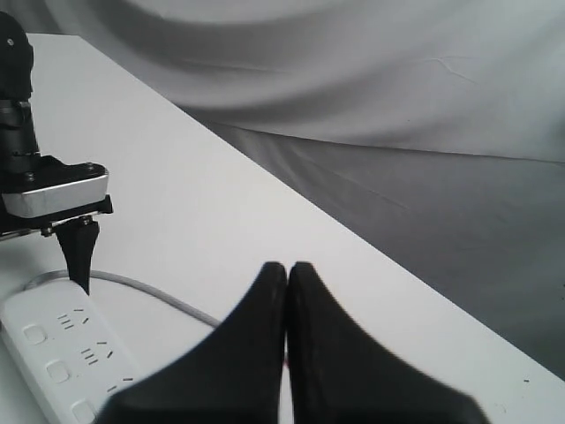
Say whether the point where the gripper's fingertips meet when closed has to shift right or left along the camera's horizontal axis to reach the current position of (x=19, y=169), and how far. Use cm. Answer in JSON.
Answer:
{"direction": "left", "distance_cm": 19.7}

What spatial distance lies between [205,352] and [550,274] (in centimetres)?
118.6

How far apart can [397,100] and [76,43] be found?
0.773 metres

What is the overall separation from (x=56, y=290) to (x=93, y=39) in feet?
4.607

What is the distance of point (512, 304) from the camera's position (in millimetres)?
1112

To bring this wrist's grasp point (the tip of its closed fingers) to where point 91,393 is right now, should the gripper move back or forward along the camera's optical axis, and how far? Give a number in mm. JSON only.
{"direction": "forward", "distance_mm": 217}

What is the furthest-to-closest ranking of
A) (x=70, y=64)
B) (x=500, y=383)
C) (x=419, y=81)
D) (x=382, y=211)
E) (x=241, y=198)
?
1. (x=382, y=211)
2. (x=419, y=81)
3. (x=70, y=64)
4. (x=241, y=198)
5. (x=500, y=383)

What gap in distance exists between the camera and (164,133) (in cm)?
78.2

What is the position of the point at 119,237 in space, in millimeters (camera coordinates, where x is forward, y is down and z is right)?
(529, 53, -196)

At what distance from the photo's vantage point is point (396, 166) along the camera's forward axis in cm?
116.3

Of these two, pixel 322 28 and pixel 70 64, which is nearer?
pixel 70 64

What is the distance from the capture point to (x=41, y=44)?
0.928 m

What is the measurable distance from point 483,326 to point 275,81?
0.868m

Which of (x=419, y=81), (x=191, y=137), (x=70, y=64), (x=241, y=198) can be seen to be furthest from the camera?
(x=419, y=81)

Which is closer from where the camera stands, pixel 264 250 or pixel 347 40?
pixel 264 250

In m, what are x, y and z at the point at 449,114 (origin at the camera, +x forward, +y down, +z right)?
(1.049, -0.189, 0.403)

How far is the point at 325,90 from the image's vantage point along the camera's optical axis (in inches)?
46.85

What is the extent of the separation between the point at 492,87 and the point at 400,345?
0.698 meters

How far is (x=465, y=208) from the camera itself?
1.105 m

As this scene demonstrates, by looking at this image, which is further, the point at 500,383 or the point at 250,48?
the point at 250,48

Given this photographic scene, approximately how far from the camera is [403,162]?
3.771 ft

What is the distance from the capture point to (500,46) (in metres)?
0.947

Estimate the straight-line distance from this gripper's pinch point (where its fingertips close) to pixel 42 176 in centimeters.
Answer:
28.1

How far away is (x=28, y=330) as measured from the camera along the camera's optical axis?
1.193 ft

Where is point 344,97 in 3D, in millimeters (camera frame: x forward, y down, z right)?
(1168, -257, 169)

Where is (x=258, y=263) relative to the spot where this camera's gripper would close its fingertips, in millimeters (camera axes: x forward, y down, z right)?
(451, 59, -32)

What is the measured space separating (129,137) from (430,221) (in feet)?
2.623
